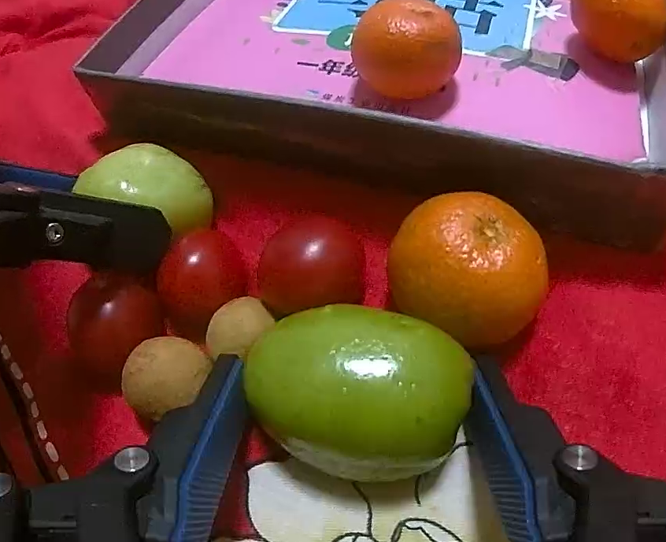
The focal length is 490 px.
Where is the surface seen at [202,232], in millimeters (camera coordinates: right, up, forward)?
(-40, 12, 146)

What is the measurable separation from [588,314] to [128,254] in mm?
132

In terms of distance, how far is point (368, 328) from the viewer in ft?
0.344

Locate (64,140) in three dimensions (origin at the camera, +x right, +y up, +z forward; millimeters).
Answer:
(-123, 57, 189)

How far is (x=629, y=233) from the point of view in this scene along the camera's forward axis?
122mm

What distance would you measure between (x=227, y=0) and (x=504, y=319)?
21.6cm

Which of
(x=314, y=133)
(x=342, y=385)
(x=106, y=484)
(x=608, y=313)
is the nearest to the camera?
(x=106, y=484)

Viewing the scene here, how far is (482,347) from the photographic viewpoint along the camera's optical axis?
0.115 metres

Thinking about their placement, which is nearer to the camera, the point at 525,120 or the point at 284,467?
the point at 284,467

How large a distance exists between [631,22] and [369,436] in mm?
166

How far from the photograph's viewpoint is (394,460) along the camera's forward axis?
96mm

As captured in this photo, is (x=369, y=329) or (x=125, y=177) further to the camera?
(x=125, y=177)

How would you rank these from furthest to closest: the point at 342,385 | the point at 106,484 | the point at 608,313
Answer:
the point at 608,313 → the point at 342,385 → the point at 106,484

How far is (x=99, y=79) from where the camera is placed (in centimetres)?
15.9

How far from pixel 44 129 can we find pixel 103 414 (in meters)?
0.143

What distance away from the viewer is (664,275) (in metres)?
0.118

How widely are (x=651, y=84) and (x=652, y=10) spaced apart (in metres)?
0.030

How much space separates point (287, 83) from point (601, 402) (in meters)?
0.156

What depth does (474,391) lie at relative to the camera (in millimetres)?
103

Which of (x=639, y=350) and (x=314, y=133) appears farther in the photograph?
(x=314, y=133)

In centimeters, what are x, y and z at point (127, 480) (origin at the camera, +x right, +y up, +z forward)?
(-3.6, -3.7, 7.4)

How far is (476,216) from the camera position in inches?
4.51

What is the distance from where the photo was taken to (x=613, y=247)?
0.417 ft
